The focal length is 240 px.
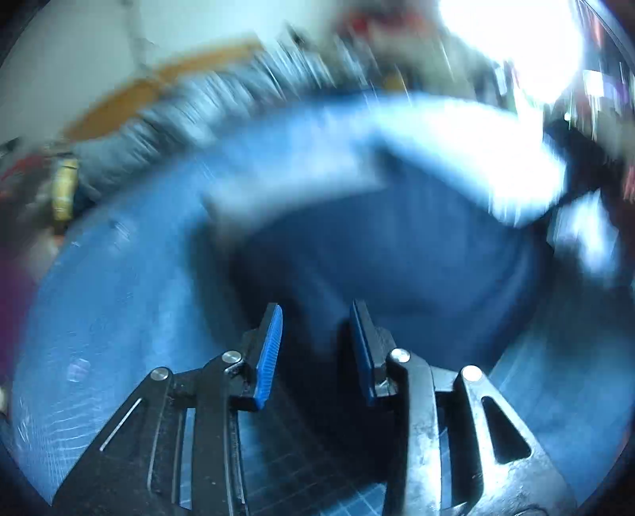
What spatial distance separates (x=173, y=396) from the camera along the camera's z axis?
66 millimetres

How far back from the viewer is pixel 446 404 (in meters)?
0.07

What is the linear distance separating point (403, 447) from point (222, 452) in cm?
4.6

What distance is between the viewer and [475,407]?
2.13 inches

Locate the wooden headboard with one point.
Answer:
(158, 91)

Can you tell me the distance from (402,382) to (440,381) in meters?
0.02

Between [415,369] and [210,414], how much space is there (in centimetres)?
6.8

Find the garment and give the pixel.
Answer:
(397, 254)

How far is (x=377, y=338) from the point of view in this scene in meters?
0.10

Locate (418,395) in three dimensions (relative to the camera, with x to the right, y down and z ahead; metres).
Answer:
(0.033, 0.044, 0.062)

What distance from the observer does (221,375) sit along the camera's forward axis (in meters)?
0.07

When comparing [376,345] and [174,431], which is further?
[376,345]

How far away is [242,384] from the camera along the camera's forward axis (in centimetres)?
7.6

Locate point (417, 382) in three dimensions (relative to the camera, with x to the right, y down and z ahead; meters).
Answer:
(0.035, 0.042, 0.068)

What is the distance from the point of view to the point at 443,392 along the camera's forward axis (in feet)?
0.22

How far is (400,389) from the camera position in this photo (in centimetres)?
7.1
